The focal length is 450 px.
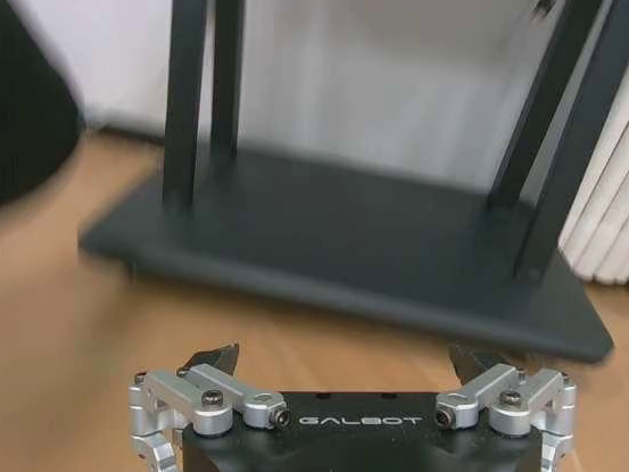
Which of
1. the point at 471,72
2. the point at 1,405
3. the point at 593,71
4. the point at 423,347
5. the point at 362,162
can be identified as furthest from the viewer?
the point at 362,162

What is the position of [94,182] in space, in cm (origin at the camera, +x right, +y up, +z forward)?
(-39.5, 9.6, 81.0)

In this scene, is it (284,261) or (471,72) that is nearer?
(284,261)

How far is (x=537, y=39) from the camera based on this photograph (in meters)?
0.713

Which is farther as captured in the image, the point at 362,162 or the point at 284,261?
the point at 362,162

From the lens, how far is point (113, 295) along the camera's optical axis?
0.564 metres

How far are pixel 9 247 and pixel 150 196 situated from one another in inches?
8.63

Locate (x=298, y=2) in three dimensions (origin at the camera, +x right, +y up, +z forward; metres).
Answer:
(-0.026, 0.389, 0.752)

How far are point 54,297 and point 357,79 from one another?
584mm

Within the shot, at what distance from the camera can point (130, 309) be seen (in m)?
0.547

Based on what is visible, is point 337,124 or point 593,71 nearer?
point 593,71

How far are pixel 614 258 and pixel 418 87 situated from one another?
17.03 inches

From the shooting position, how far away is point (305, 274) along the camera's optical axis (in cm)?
49.8

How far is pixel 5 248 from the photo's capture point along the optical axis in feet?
2.036

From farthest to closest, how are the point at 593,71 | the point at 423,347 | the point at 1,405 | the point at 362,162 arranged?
the point at 362,162 > the point at 423,347 > the point at 593,71 > the point at 1,405

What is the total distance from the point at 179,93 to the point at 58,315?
0.982ft

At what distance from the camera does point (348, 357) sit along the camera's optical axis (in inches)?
20.68

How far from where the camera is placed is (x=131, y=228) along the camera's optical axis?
20.67 inches

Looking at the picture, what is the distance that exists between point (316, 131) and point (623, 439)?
2.140 feet

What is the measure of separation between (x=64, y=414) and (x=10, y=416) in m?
0.044

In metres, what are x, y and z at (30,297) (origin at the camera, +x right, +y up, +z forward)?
(-0.345, -0.075, 0.541)

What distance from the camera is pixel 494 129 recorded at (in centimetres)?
79.0

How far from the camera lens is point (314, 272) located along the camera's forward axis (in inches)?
19.91
